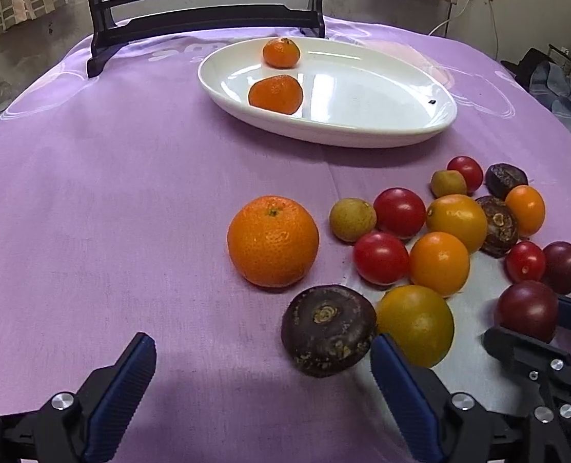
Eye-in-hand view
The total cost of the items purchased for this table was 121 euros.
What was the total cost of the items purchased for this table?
The total cost was 121 euros.

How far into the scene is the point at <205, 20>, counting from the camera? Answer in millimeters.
401mm

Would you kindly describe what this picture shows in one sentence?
The picture shows a robotic gripper's view of a table with a purple covering, on which numerous round, fruit-like objects in orange, yellow, red and dark tones are placed near a white oval dish.

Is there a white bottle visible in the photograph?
No, there is no white bottle visible.

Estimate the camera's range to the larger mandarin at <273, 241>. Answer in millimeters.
140mm

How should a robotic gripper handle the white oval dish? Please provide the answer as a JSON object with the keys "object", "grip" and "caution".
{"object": "white oval dish", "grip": "grasp the rim firmly but gently", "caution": "keep the dish level so that its contents do not roll out"}

